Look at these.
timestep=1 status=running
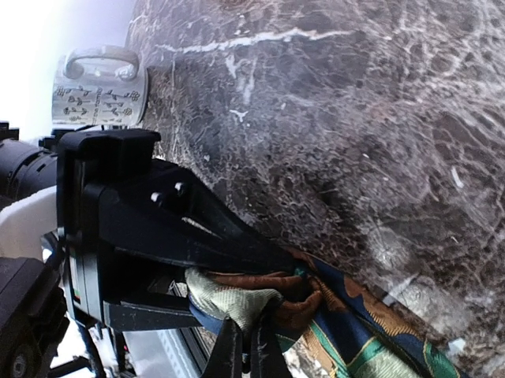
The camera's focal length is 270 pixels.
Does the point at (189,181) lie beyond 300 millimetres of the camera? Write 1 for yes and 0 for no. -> 0
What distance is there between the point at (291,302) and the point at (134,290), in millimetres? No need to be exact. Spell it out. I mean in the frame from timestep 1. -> Sixty-seven millimetres.
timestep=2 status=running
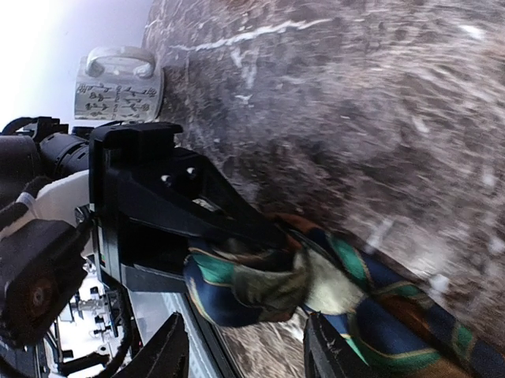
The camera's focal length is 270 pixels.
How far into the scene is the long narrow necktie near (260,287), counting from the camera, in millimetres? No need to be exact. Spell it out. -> One hundred five millimetres.
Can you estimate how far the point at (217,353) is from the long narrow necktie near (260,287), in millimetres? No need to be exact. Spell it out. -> One hundred seventy millimetres.
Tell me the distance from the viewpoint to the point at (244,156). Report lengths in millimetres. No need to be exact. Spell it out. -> One hundred seventy-seven millimetres.
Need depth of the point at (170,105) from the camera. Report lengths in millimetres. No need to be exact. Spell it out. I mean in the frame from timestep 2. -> Three hundred sixteen millimetres.
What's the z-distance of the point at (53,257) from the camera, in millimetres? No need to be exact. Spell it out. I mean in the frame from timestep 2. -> Eighty-five millimetres.
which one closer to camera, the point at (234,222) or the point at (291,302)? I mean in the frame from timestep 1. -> The point at (291,302).
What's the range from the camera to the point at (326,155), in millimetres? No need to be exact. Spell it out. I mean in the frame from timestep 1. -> One hundred eight millimetres.
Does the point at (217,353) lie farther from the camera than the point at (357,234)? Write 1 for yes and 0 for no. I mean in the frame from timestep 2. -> 1
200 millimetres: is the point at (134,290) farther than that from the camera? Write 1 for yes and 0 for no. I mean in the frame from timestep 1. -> 0
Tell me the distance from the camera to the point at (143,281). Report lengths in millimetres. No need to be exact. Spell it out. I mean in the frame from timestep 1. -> One hundred eleven millimetres.
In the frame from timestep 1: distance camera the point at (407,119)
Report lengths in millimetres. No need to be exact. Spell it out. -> Seventy-eight millimetres.
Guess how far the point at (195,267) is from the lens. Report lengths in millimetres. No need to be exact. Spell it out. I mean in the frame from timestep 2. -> One hundred five millimetres.
